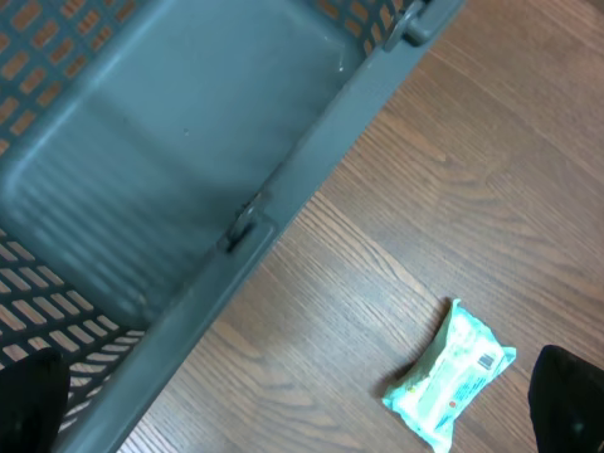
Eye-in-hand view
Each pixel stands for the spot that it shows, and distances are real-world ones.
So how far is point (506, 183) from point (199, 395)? 38.7 centimeters
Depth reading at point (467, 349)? 39.2 centimeters
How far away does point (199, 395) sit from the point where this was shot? 39.7 centimeters
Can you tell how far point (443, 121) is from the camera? 44.9 centimeters
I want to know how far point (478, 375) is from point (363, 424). 12.0 centimeters
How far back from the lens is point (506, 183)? 44.4 centimeters
